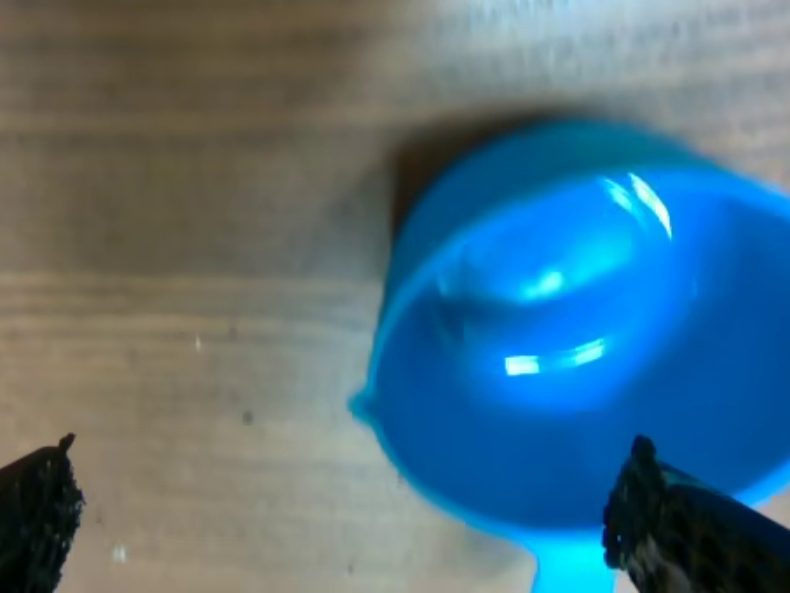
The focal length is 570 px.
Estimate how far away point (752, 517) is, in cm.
7.0
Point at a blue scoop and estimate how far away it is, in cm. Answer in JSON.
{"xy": [625, 297], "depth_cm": 13.7}
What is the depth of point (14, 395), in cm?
18.4
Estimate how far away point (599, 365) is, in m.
0.144
